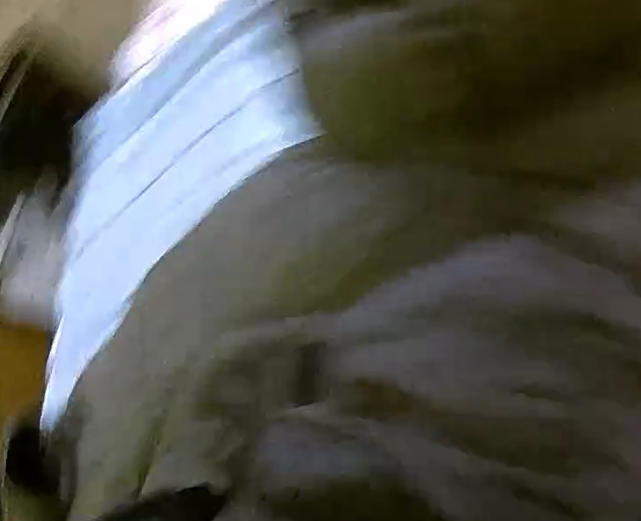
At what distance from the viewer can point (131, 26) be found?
4.935 ft

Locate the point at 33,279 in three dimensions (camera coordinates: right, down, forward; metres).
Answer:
(-0.847, 0.008, 1.440)

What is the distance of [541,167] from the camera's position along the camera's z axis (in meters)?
0.336

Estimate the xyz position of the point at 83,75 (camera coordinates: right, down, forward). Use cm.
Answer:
(-79.7, -64.6, 161.8)

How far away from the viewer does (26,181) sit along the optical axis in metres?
1.566

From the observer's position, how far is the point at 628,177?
29.6 centimetres

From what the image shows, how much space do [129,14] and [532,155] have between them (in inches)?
59.69

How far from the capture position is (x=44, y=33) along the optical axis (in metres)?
1.410

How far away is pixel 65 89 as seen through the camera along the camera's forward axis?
5.429 feet

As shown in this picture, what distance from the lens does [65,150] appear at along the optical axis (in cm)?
172.6

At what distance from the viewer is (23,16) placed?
1.330m

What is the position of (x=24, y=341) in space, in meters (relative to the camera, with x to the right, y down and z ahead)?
(-0.826, 0.172, 1.332)

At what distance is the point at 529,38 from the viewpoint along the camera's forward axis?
0.351m
